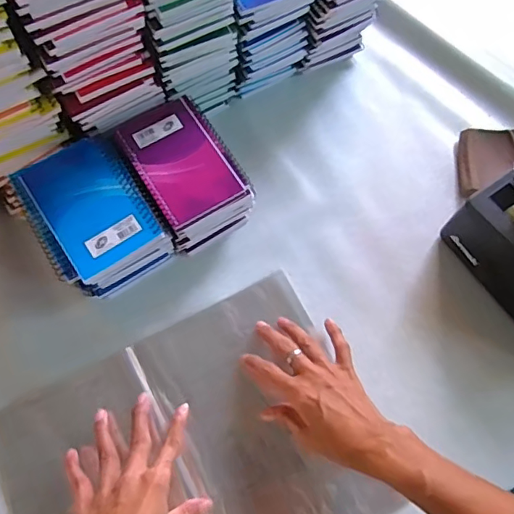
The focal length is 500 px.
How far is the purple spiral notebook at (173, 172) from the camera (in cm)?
51.8
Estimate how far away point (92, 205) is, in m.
0.482
